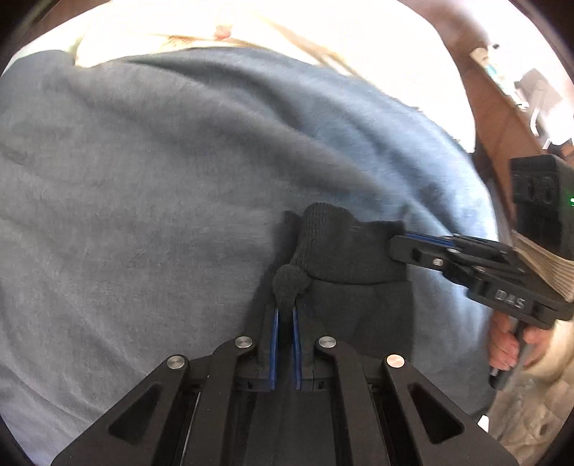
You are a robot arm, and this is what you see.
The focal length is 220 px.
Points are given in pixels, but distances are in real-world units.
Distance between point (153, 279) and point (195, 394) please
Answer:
Straight line: 84 millimetres.
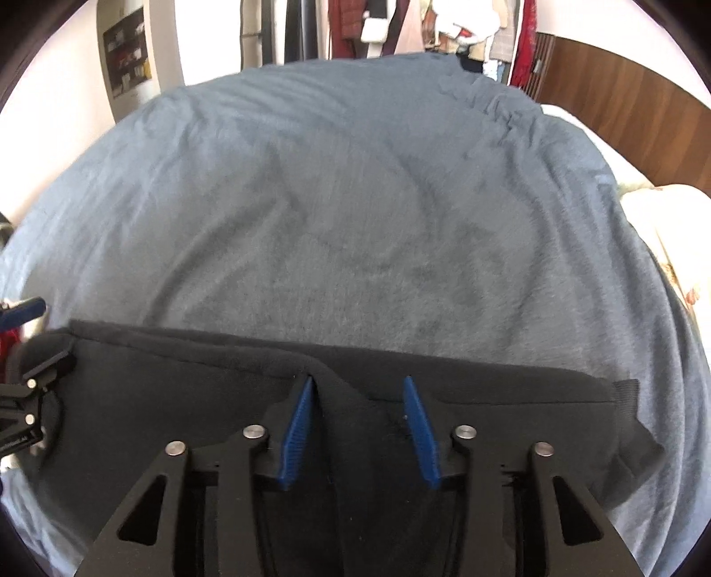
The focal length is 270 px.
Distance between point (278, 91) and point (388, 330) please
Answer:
Straight line: 613 millimetres.
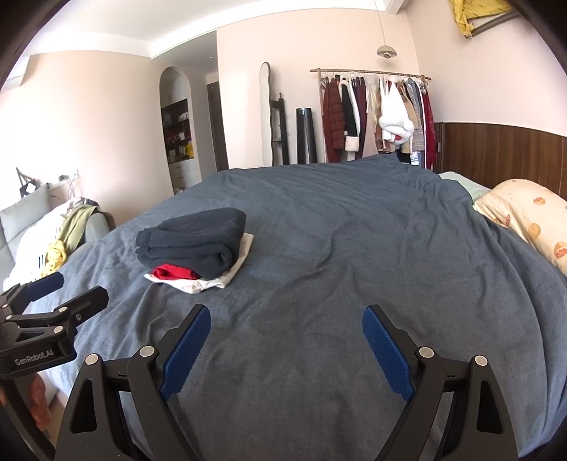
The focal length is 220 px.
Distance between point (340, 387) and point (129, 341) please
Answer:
Straight line: 282 millimetres.
